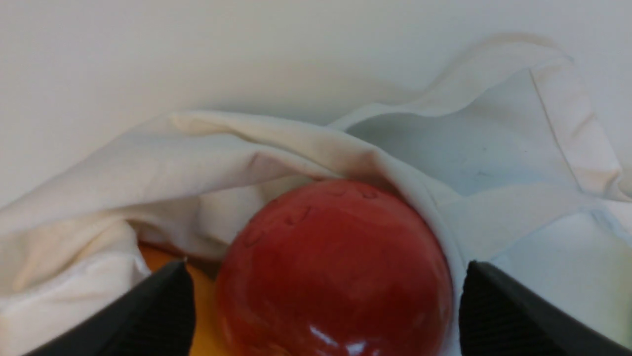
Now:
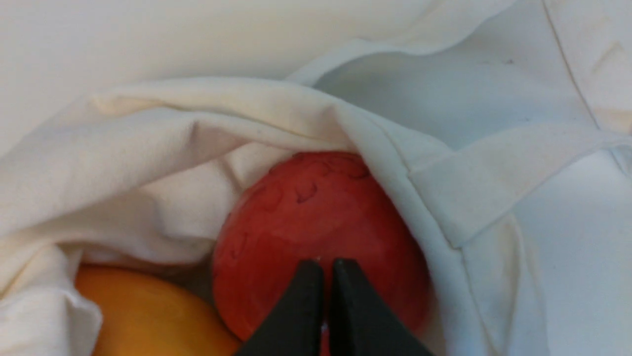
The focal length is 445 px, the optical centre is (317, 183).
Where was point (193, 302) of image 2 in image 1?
[196, 271]
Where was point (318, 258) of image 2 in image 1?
moved
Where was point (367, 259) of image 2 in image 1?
moved
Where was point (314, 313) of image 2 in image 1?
on the gripper
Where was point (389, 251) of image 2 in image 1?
moved
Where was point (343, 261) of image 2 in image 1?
on the gripper
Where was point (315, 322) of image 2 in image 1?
on the gripper
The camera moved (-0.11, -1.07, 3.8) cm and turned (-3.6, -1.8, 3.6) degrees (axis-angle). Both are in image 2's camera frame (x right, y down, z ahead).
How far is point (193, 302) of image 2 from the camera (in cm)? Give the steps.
In image 1: (196, 271)
Lens distortion: small
Corrected for the turn = (196, 271) rotated by (3.6, 1.8, -3.6) degrees = (217, 249)
Disparity in y = 249 - 302 = -53 px
Pixels from centre = 249 - 183 = 66 px
Depth = (focal length * move down - pixels from centre * move ahead) / disparity = (445 * (-1.07) - 66 * 3.8) / (-53) = (-476.15 - 250.8) / (-53) = -726.95 / (-53) = 13.7 cm
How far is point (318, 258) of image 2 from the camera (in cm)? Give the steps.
In image 1: it moved, so can't triangulate
Depth ~ 11.7 cm
